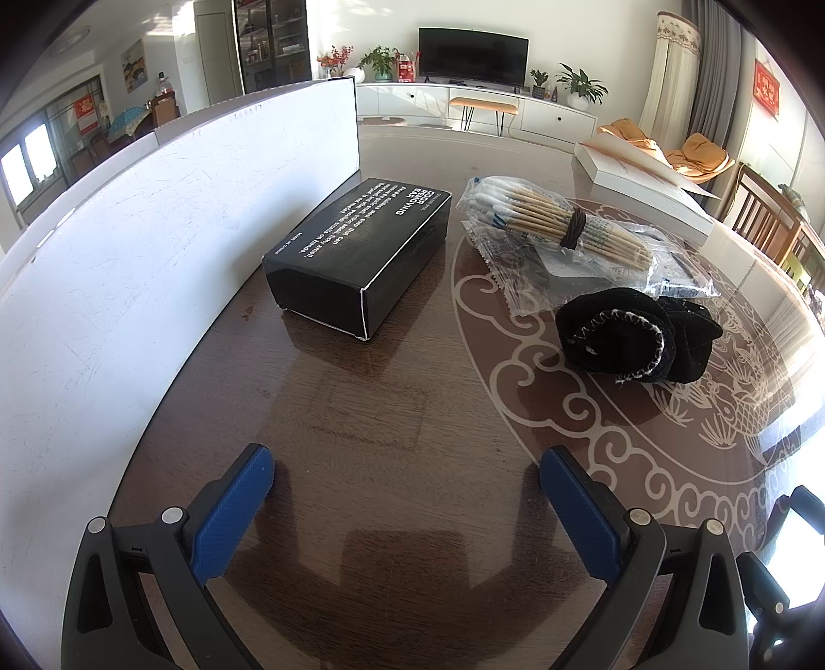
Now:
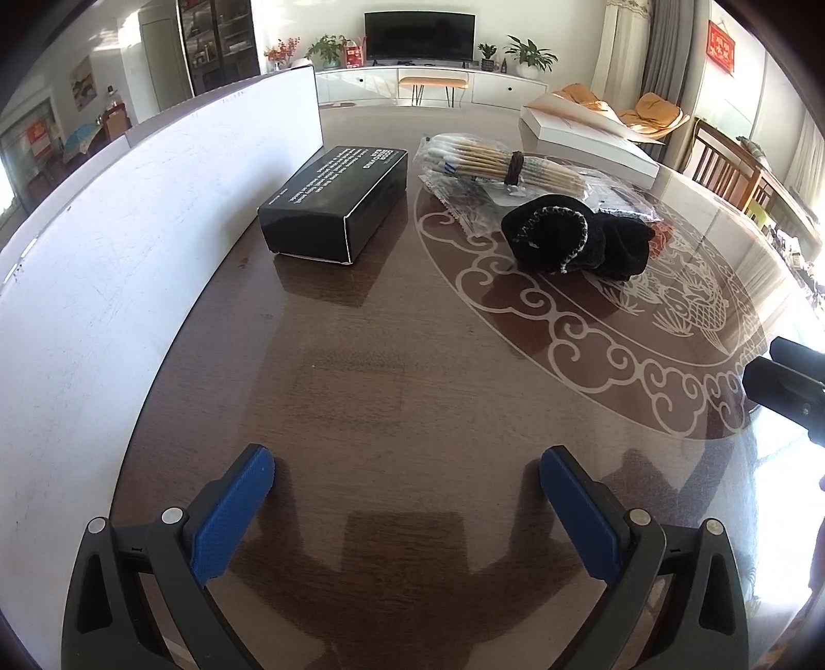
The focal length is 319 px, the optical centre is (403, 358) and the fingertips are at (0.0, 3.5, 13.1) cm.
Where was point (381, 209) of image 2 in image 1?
[412, 268]
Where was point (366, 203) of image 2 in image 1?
[392, 267]
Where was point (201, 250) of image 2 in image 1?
[199, 295]
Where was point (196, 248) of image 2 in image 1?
[192, 293]
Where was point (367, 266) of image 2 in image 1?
[387, 343]
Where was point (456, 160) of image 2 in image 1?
[507, 212]
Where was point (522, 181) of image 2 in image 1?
[581, 246]
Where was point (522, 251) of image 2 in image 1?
[575, 353]
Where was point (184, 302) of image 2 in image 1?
[178, 354]
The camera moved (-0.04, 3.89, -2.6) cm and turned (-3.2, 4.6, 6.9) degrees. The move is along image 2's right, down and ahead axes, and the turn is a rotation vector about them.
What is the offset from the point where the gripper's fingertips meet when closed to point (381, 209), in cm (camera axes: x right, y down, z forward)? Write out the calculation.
Same point in image 1: (412, 268)
Lens distortion: too large to triangulate
Depth ≈ 18.5 cm
Right of the camera ≈ -1.4 cm
Down from the camera ≈ -9.4 cm
Offset = (right, down, depth) − fingertips = (-1.4, -9.4, 18.5) − (0.0, 3.5, 13.1) = (-1.4, -12.9, 5.4) cm
If I closed now, would that point be between the fingertips? no
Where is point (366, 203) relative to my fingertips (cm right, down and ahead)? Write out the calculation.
Same point in image 1: (392, 267)
Lens distortion: too large to triangulate
Depth ≈ 16.3 cm
Right of the camera ≈ -2.1 cm
Down from the camera ≈ -8.7 cm
Offset = (right, down, depth) − fingertips = (-2.1, -8.7, 16.3) − (0.0, 3.5, 13.1) = (-2.1, -12.2, 3.2) cm
If I closed now, would that point be between the fingertips? no
